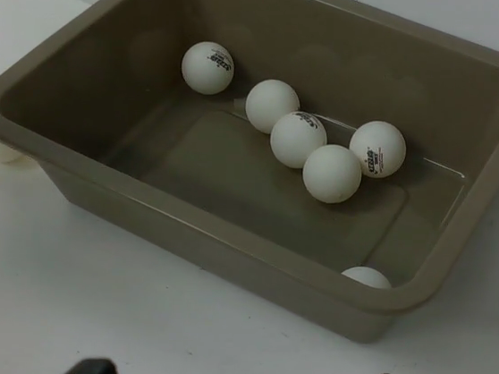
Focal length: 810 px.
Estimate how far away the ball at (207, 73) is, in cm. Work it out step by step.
True size ≈ 3.9 cm
Endpoints: (207, 42), (207, 94)
Size in pixels = 94 - 42 = 52 px
Depth = focal length * true size / size in pixels = 810 * 3.9 / 52 = 60.8 cm
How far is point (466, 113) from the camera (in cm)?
56.0
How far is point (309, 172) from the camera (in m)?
0.546
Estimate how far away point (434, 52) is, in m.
0.542
